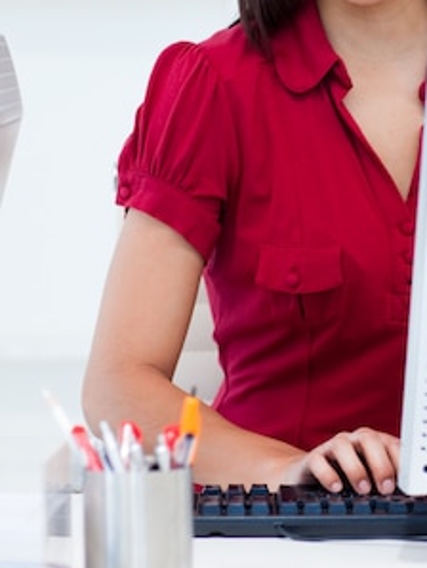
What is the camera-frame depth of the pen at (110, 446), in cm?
116.5
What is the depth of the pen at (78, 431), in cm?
118.1
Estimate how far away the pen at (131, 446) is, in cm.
117.4
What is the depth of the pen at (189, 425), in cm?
118.3
